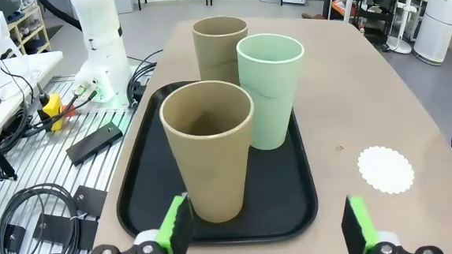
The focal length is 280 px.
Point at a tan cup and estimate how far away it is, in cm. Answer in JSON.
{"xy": [207, 115], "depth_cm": 31.4}
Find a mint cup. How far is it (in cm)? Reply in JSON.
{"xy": [278, 76], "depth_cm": 33.6}
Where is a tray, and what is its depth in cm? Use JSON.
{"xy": [280, 206], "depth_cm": 36.0}
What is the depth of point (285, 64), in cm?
32.6
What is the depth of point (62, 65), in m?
2.52
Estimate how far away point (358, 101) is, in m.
0.55
